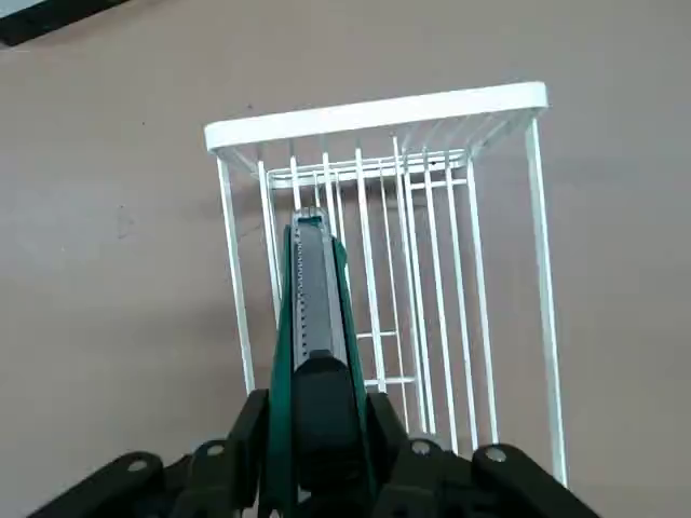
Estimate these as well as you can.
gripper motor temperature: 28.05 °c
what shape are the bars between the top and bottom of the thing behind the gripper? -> long, thin and straight
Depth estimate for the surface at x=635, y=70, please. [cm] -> 37.3 cm
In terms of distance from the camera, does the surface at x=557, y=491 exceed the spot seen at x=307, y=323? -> No
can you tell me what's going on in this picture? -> a black and green gripper reaches in from the bottom of the view, with a grey strip with a toothed edge in the middle. behind it there's a white wire rack on a plain beige-brown surface. a bit of something dark pokes into the top left corner.
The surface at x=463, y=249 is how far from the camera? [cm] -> 38.3 cm
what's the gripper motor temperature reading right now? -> the gripper motor is reading 28.05 °c.
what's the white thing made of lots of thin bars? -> a wire rack
